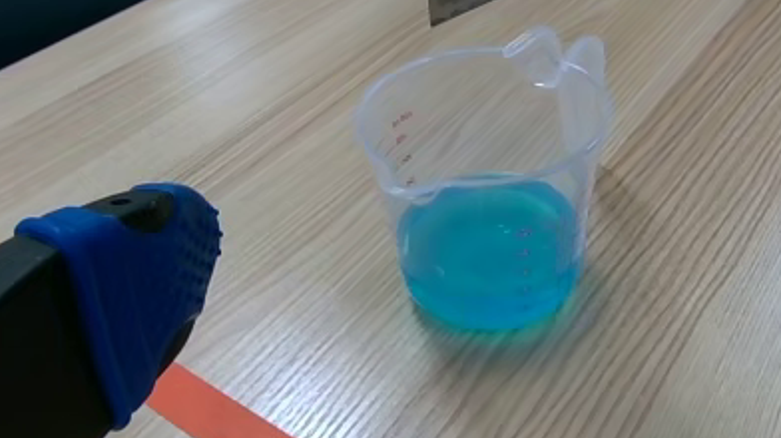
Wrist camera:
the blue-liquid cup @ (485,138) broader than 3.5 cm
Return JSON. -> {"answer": true}
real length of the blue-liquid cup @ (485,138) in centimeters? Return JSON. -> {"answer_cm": 11.2}
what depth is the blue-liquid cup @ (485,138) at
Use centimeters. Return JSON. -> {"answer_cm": 34.0}
